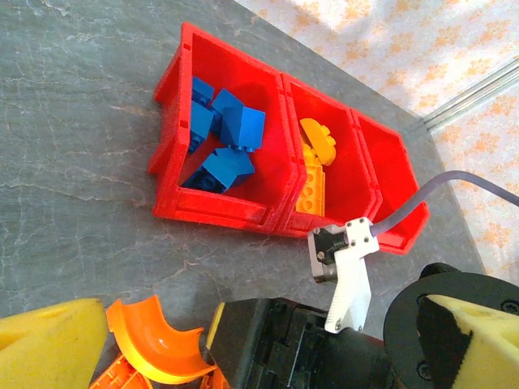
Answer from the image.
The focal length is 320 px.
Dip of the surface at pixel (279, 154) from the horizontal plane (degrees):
87
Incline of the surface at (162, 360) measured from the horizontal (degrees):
43
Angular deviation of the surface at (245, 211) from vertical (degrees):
36
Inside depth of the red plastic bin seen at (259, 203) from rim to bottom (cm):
7.6
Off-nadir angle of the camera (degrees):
46
